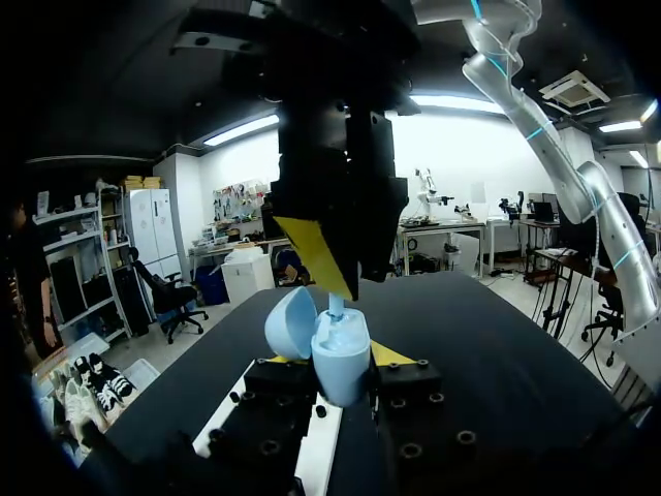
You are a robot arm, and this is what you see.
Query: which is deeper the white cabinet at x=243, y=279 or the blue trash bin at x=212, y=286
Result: The blue trash bin.
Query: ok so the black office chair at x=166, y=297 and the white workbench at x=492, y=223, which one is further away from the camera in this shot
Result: The white workbench.
